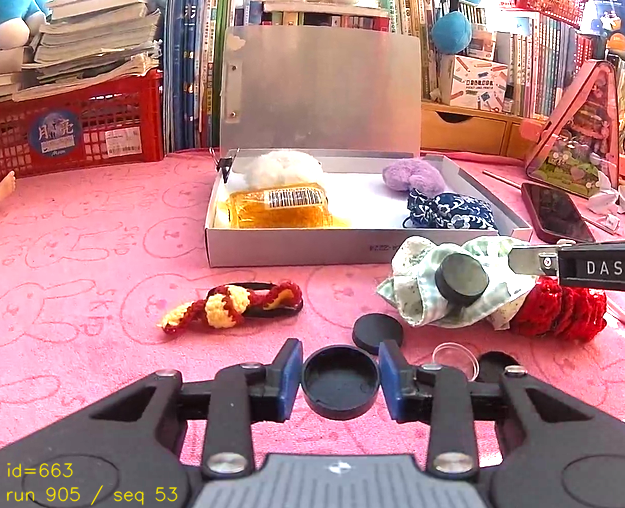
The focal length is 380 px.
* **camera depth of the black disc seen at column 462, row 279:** 22 centimetres
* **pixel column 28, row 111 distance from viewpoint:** 47 centimetres
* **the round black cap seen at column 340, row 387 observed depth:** 14 centimetres
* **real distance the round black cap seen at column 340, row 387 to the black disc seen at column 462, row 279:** 12 centimetres
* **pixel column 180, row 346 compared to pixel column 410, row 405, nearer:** pixel column 410, row 405
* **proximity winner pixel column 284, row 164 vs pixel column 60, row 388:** pixel column 60, row 388
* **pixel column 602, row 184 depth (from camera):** 47 centimetres
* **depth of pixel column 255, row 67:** 54 centimetres
